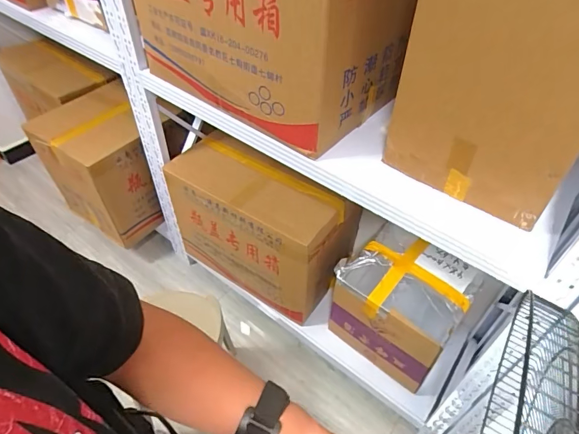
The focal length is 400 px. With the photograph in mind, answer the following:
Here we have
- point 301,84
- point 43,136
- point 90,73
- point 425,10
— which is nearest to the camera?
point 425,10

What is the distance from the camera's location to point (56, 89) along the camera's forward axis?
164.3 cm

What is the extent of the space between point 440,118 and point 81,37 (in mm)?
1147

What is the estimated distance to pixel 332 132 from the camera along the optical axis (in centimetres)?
85.0

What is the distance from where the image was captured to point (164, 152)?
1.308 meters

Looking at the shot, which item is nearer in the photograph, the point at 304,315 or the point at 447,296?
the point at 447,296

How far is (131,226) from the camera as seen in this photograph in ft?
5.283

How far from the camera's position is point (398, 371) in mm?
1259

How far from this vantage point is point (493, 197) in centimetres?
72.2

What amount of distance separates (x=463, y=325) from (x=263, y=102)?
1.024 metres

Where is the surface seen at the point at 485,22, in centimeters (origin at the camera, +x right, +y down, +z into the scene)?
(28.6, -28.2, 54.6)

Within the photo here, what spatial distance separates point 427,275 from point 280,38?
0.815 metres

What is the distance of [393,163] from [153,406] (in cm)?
64.5

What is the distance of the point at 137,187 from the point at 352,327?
0.941 meters

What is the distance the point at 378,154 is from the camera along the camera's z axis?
85.4cm

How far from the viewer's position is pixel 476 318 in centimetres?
129.9

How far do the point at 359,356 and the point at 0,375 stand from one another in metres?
1.257

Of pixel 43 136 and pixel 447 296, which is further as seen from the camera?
pixel 43 136

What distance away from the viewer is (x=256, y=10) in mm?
698

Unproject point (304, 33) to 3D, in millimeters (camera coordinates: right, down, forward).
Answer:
(27, -320, 671)

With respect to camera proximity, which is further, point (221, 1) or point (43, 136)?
point (43, 136)

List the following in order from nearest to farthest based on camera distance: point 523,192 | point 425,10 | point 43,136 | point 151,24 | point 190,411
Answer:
point 190,411
point 425,10
point 523,192
point 151,24
point 43,136

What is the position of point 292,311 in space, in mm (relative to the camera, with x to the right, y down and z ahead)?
(14, 316, 1355)
